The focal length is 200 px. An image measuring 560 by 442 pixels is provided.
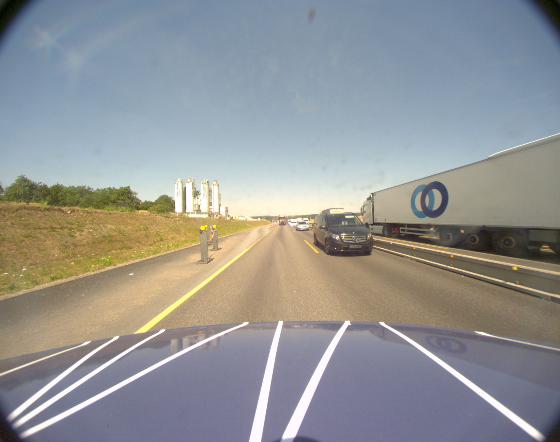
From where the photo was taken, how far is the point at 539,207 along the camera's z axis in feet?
20.6

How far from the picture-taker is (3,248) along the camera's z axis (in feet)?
26.6

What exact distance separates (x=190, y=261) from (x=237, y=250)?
3.25 m

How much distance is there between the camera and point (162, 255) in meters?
11.7

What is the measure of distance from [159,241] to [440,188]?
19.9 metres

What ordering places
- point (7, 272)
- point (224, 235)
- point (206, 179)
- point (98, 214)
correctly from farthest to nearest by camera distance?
point (206, 179), point (224, 235), point (98, 214), point (7, 272)

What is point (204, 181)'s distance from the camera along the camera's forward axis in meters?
79.8

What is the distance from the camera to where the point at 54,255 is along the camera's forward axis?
9.20 meters

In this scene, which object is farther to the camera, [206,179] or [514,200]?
[206,179]

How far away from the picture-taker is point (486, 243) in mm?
8033

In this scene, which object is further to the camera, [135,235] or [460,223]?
[135,235]

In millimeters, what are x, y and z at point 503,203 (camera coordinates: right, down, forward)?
(8253, -718, 7291)

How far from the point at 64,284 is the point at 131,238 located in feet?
30.6

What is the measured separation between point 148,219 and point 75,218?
22.9ft

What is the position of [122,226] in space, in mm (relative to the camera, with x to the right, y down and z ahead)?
(-12443, 271, 15399)

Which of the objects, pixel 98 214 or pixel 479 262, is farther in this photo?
pixel 98 214

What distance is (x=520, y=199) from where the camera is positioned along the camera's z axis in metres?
6.75

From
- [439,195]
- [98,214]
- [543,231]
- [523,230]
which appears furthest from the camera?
[98,214]

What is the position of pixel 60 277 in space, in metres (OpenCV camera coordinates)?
(-7.83, 1.91, 6.99)

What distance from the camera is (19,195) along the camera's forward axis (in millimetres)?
59436

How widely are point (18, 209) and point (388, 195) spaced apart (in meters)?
22.7

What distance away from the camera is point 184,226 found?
80.4ft

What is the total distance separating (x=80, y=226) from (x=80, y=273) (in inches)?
258
